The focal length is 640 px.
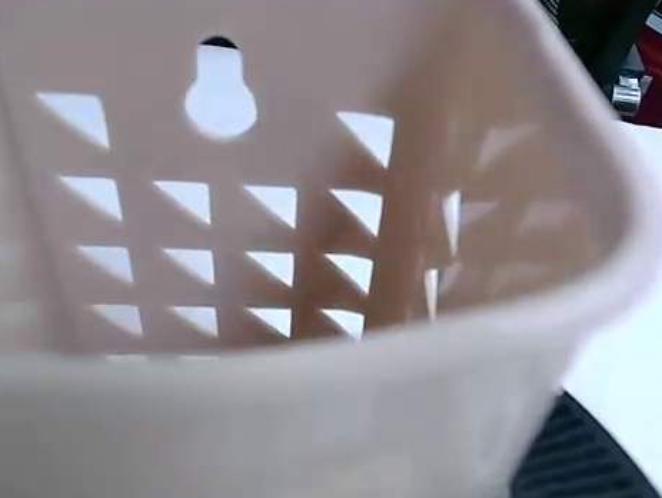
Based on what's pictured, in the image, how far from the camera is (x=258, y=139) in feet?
0.497

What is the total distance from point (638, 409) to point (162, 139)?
0.184 m

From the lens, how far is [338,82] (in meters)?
0.141

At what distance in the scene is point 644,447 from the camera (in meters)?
0.212

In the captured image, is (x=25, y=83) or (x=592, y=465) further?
(x=25, y=83)

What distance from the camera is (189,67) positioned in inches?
5.47

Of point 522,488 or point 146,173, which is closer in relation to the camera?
point 522,488

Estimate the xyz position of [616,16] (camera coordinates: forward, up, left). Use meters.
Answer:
(0.602, 0.223, -0.274)

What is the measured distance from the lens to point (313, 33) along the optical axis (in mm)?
134

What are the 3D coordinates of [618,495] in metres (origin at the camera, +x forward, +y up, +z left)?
(0.083, -0.033, -0.039)

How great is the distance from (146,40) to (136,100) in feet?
0.049

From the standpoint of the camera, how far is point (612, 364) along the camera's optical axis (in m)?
0.235

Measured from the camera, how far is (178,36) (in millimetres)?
135

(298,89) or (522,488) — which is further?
(298,89)

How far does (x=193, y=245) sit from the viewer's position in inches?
6.75

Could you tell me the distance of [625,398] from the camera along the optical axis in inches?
8.86

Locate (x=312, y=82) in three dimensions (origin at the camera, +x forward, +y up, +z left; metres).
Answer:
(0.141, 0.036, 0.004)

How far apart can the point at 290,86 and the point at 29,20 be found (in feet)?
0.170

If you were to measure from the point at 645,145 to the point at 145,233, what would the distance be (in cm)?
27.3

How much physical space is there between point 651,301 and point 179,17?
0.215 metres
